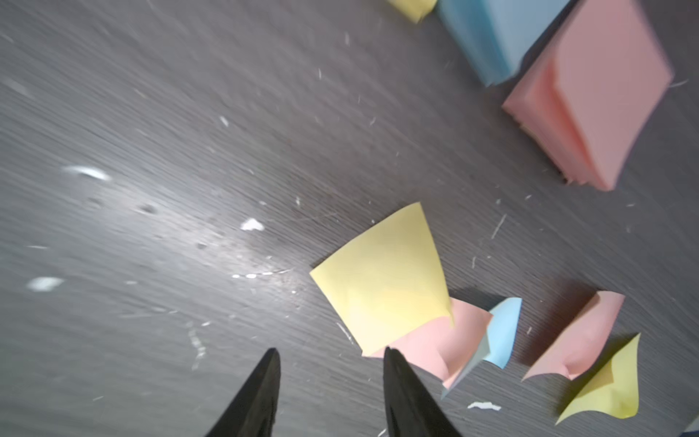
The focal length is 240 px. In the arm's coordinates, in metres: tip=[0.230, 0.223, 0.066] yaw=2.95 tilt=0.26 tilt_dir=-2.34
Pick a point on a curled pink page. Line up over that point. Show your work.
Curled pink page: pixel (440, 346)
Going straight down, the gripper lands at: (325, 287)
Gap right in the image ≈ 0.081 m
Gap up in the image ≈ -0.048 m
Image right, in the arm's axes = (cos(yaw), sin(yaw)) = (cos(2.95), sin(2.95)) = (-0.982, 0.190)
Image up, in the arm's axes = (-sin(yaw), cos(yaw)) = (-0.190, -0.982)
Move = gap right * image right + gap up * image up = 0.081 * (-0.982, 0.190) + (-0.048) * (-0.190, -0.982) = (-0.070, 0.063) m
Target = tip + move = (0.230, 0.223) + (-0.070, 0.063) = (0.160, 0.286) m
Distance to move = sqrt((-0.070)^2 + 0.063^2) = 0.094 m
Lined up to begin with (within 0.02 m)? 0.094 >= 0.02, so no
